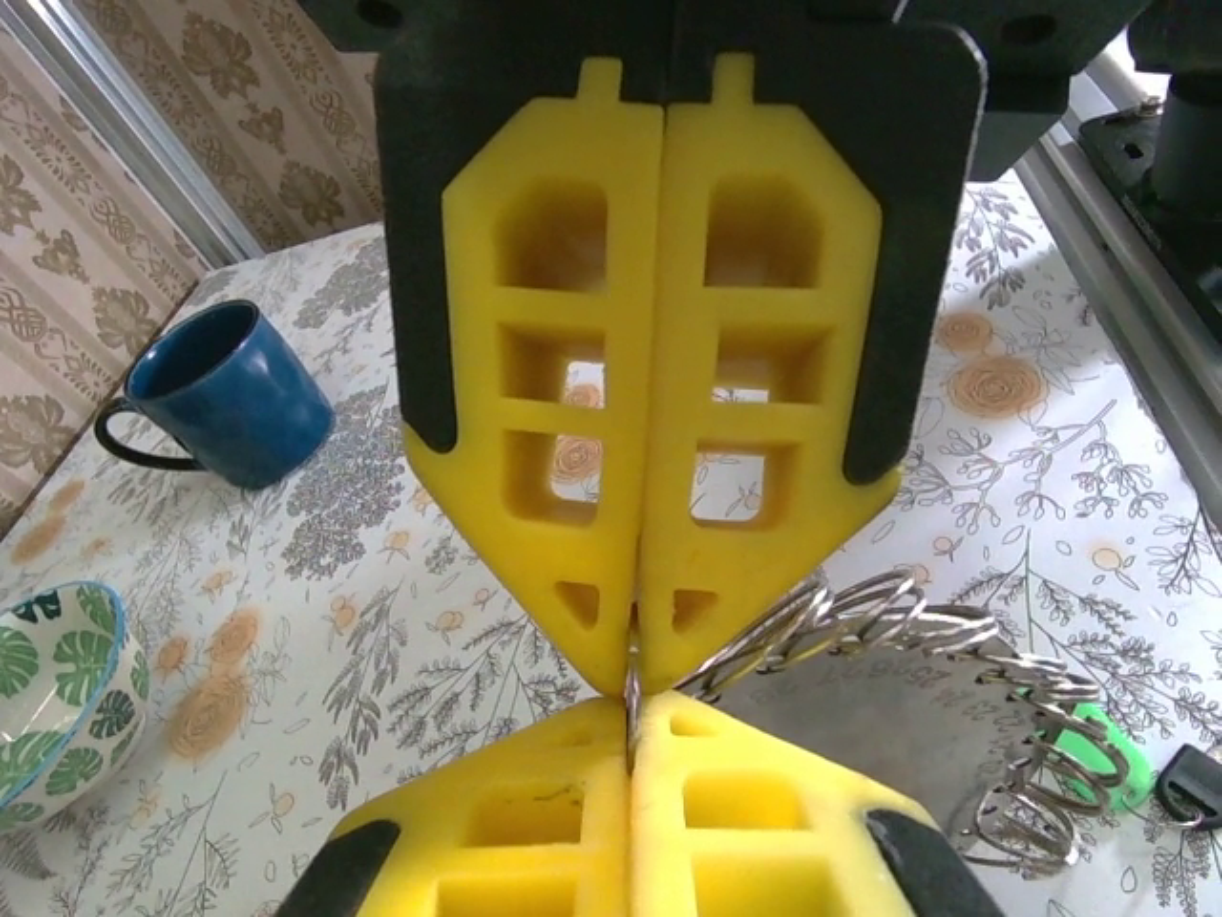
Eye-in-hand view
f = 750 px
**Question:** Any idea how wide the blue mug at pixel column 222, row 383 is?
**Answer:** approx. 11.7 cm

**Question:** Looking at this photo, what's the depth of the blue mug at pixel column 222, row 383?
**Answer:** approx. 40.9 cm

